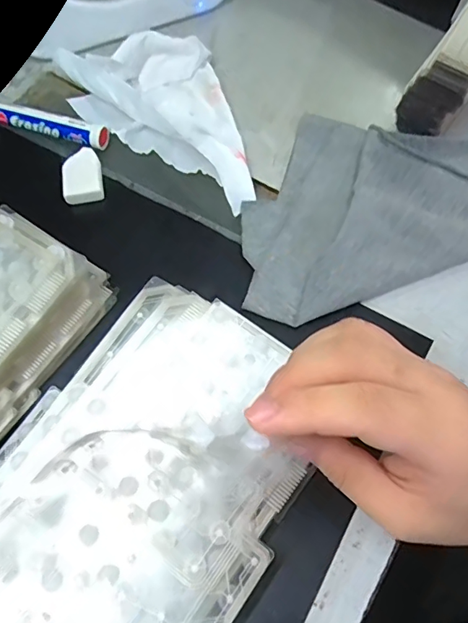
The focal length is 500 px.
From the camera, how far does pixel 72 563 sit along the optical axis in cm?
23.2

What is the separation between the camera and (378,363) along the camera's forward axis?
190 millimetres

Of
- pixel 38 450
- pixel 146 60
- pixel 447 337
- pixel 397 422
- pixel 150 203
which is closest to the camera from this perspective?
pixel 397 422

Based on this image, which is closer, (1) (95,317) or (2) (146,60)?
(1) (95,317)

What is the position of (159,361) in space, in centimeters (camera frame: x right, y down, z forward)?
(-4.1, 2.7, 27.3)

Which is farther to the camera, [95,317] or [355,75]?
[355,75]

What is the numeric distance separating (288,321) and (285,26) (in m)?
0.278

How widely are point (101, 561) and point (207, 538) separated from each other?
0.051 m

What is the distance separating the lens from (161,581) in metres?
0.227

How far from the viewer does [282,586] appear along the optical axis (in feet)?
0.824

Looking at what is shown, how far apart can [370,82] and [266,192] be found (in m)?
0.139

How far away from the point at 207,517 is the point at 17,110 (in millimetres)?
311

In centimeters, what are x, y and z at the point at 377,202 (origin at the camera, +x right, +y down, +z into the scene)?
(9.2, -7.0, 31.7)

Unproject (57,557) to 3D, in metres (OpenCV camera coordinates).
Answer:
(-0.083, 0.116, 0.233)

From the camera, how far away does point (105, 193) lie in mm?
349

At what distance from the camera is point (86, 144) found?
35.6 cm

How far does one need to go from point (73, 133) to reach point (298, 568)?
31.6 cm

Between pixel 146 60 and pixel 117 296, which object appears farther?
pixel 146 60

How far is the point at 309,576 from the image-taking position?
25.5cm

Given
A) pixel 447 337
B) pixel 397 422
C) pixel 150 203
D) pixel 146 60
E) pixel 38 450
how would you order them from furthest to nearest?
pixel 146 60 > pixel 150 203 > pixel 447 337 > pixel 38 450 > pixel 397 422

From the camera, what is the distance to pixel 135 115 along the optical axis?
0.362m

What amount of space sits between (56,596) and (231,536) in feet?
0.276

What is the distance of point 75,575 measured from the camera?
23.0cm
